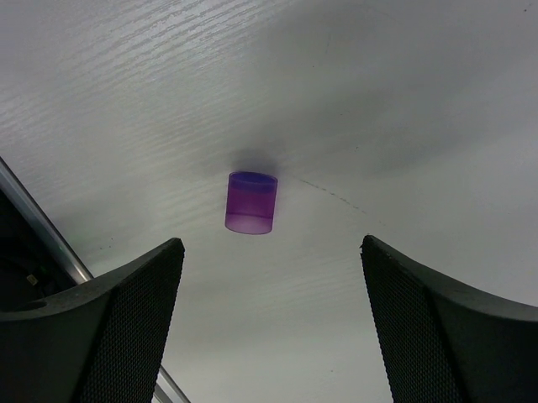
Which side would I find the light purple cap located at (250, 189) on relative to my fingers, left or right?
left
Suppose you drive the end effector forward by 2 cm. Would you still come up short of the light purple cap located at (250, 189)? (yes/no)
yes
